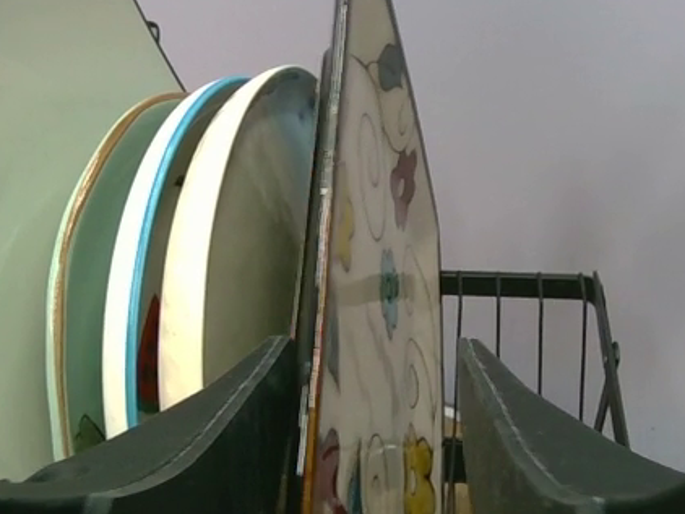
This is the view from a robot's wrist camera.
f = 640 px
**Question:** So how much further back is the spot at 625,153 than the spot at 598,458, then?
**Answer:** I'd say 332 mm.

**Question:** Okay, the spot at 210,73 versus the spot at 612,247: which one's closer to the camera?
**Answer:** The spot at 612,247 is closer.

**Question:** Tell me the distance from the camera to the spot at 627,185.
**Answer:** 418 mm, roughly.

